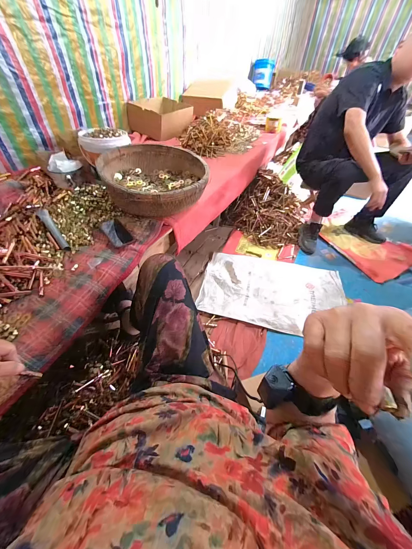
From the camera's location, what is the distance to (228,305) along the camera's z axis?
1119 mm

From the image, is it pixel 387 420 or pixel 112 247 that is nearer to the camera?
pixel 387 420

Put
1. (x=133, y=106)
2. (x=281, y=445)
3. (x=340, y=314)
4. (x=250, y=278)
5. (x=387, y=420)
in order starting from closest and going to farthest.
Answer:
(x=340, y=314)
(x=281, y=445)
(x=387, y=420)
(x=250, y=278)
(x=133, y=106)

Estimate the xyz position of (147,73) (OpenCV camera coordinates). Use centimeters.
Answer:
(-42.1, -145.7, 155.2)

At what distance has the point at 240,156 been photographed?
1373 millimetres

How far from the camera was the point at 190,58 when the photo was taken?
1858 mm

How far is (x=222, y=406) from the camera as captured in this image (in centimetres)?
40.6

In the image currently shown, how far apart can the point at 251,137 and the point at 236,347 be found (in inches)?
59.51

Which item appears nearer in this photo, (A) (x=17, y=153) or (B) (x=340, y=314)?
(B) (x=340, y=314)

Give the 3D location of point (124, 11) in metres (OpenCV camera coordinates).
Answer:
(-0.483, -1.548, 1.262)

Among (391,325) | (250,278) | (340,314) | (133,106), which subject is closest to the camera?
(391,325)

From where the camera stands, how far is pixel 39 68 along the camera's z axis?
1.045 metres

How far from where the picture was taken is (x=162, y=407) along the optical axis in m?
0.344

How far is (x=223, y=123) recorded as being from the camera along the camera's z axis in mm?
1471

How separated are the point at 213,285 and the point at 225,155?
0.851m

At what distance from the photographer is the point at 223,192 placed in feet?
3.683

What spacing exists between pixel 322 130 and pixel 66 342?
165.5 centimetres

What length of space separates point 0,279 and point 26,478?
0.511 metres

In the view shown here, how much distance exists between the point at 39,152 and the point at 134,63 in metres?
0.912

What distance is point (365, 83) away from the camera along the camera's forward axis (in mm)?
1059

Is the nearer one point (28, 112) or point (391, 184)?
point (28, 112)

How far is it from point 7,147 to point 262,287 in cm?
149.5

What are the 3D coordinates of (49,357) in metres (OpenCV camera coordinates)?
(-0.402, 0.212, 0.550)
